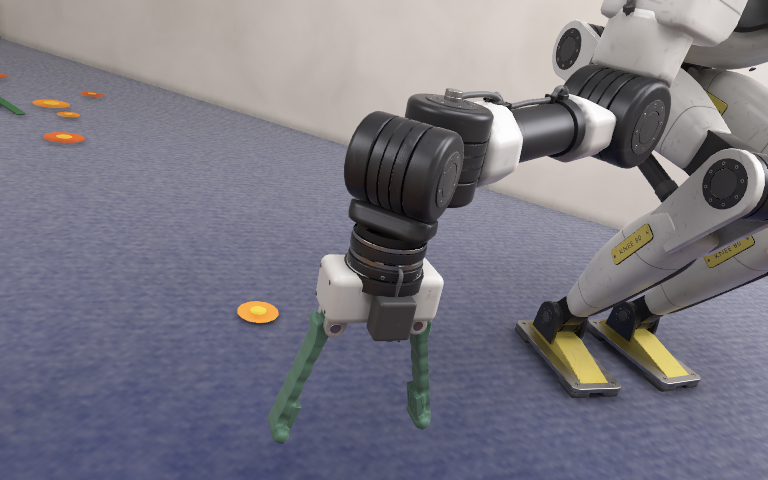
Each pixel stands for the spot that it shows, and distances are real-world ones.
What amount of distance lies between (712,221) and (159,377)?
0.821m

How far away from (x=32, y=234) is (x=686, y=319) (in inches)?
59.48

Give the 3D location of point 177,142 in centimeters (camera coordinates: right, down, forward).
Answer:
(-70.6, -33.3, 196.6)

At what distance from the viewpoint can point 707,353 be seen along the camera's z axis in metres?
1.277

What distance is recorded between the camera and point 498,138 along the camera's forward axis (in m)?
0.509

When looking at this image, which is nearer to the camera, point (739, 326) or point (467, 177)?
point (467, 177)

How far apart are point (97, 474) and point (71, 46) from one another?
109.31 inches

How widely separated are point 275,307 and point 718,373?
927 millimetres

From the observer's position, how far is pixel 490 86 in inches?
80.59

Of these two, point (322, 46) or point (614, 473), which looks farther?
point (322, 46)

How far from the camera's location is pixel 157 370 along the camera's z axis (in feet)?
2.902

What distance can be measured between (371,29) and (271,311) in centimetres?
144.1

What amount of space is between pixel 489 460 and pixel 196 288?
63.5cm

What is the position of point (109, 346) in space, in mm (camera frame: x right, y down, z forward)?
(-437, 169, 915)

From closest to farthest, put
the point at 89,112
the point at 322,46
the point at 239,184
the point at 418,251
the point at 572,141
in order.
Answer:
the point at 418,251, the point at 572,141, the point at 239,184, the point at 89,112, the point at 322,46

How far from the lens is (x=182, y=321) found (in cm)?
101.5

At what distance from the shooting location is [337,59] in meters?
2.269

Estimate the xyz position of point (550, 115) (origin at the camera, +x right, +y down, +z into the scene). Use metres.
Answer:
(0.167, -0.125, 0.577)

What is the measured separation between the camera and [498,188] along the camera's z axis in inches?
84.23

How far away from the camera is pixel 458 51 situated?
206.0 cm

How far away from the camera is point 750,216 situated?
750 millimetres

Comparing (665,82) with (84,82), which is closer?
(665,82)

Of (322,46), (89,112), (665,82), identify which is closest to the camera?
(665,82)
